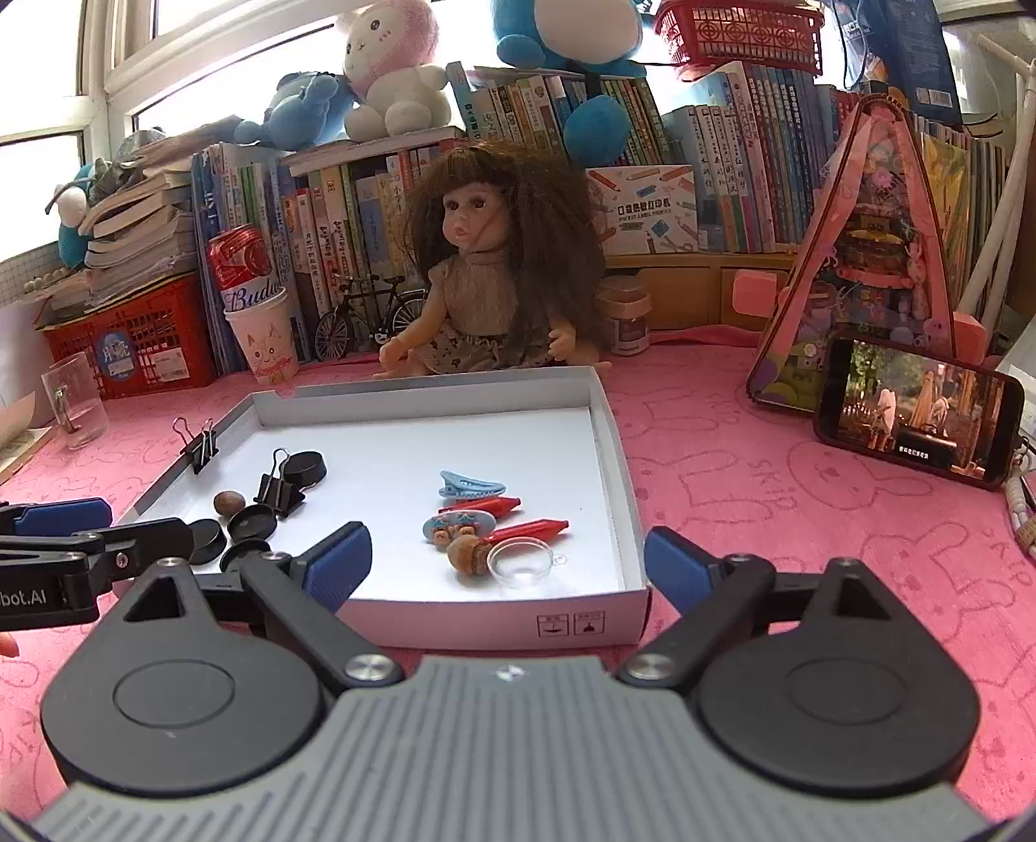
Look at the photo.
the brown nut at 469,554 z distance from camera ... 22 centimetres
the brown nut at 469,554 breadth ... 2 centimetres
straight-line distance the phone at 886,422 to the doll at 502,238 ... 34 centimetres
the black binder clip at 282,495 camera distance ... 28 centimetres
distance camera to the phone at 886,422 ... 26 centimetres
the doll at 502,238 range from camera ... 41 centimetres
